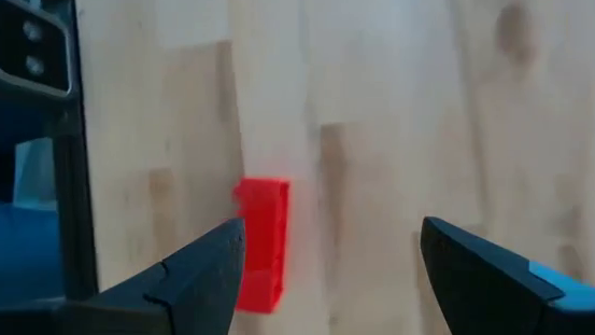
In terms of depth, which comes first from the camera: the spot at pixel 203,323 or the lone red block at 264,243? the spot at pixel 203,323
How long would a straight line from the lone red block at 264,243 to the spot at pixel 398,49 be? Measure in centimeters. 12.7 cm
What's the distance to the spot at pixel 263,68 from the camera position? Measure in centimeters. 19.9 cm
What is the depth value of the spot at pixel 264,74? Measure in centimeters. 19.9 cm
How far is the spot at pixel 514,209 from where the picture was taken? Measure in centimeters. 18.0 cm
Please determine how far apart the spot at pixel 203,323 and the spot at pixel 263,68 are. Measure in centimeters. 15.4 cm
